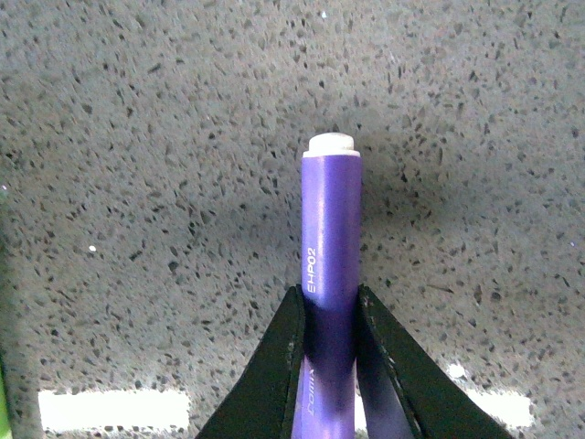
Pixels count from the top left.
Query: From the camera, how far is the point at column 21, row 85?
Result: 100 mm
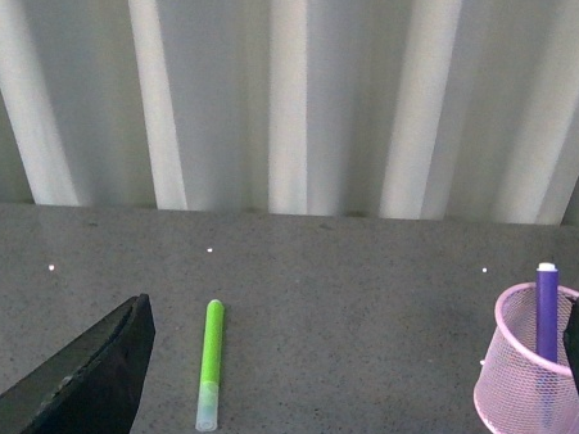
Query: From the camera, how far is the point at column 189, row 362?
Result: 448 mm
